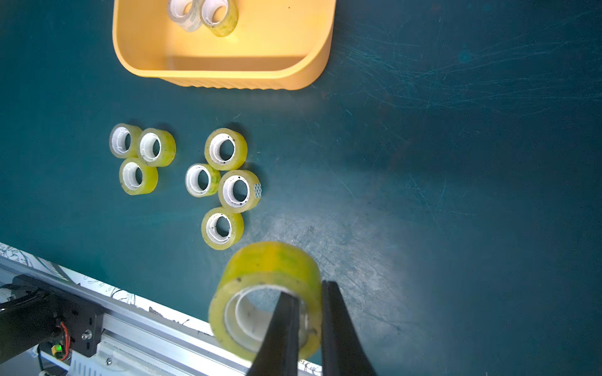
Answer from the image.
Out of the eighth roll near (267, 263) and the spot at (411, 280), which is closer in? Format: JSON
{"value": "eighth roll near (267, 263)"}
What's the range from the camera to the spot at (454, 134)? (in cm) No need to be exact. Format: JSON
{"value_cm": 21}
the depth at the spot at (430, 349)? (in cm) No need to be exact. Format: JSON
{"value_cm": 22}
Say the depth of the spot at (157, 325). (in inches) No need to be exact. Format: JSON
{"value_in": 12}
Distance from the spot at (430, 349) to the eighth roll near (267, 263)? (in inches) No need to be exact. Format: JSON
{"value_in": 9}
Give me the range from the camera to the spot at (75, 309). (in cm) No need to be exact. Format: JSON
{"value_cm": 32}
